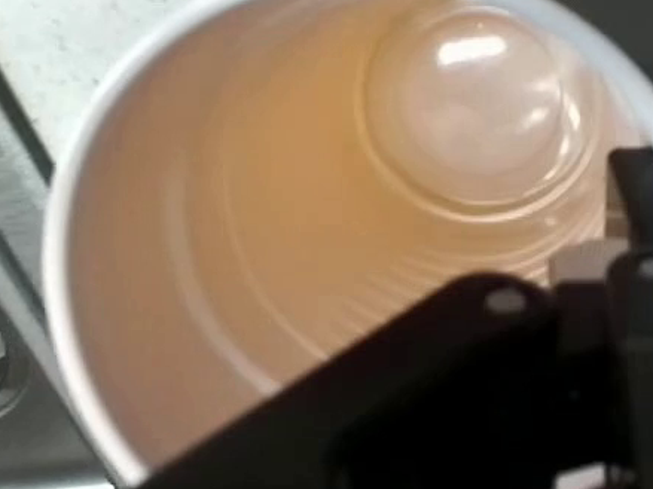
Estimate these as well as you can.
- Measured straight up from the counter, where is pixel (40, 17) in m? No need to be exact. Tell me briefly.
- Relative to the counter, the height of pixel (40, 17) is 0.00 m.
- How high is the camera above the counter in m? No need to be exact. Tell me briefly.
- The camera is 0.26 m above the counter.
